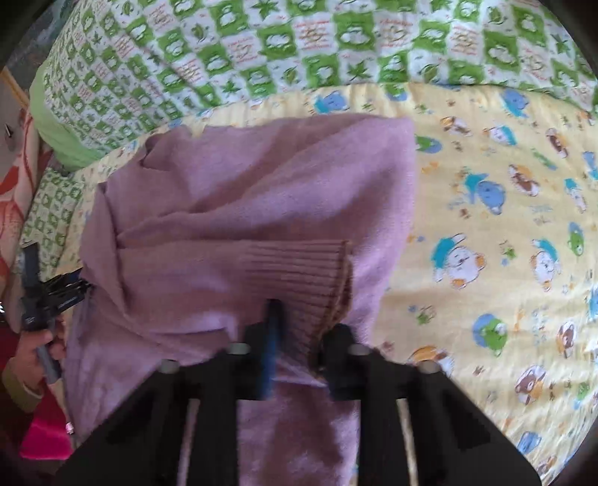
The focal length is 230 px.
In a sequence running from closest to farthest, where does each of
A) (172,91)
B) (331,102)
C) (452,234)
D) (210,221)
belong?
(452,234)
(210,221)
(331,102)
(172,91)

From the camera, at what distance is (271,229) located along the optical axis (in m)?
0.148

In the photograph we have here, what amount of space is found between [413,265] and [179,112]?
1.163ft

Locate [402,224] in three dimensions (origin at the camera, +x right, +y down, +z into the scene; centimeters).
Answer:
(6.3, -1.3, 12.7)

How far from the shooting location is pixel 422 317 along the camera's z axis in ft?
0.402

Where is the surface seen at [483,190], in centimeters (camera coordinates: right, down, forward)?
(13.1, -4.0, 11.9)

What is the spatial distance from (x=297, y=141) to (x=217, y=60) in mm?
160

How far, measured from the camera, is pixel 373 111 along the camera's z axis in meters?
0.181

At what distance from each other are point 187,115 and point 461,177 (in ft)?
1.134

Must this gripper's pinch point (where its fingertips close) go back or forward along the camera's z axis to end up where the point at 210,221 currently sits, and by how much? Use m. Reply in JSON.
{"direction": "forward", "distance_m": 0.032}

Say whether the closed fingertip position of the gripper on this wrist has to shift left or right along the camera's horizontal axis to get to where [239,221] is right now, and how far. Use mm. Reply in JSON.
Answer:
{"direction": "left", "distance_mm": 40}

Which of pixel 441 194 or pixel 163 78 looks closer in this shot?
pixel 441 194

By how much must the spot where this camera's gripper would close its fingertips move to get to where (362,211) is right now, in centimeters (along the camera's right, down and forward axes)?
(3.7, -5.7, 0.1)

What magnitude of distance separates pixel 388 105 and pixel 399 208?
12.4cm

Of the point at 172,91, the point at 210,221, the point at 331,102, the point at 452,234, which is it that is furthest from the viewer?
the point at 172,91

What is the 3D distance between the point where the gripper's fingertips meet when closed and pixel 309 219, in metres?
0.055

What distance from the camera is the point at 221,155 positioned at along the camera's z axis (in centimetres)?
18.9

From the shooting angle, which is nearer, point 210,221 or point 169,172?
point 210,221

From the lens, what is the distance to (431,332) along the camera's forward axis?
0.385 feet

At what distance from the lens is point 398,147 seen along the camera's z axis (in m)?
0.134

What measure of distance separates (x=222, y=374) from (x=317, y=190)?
0.365 feet

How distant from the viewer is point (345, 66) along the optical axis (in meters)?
0.178

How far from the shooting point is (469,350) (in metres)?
0.103

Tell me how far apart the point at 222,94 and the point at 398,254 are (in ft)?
0.913

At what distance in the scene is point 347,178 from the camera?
0.441ft

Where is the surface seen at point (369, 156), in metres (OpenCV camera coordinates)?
(0.046, -0.058, 0.134)
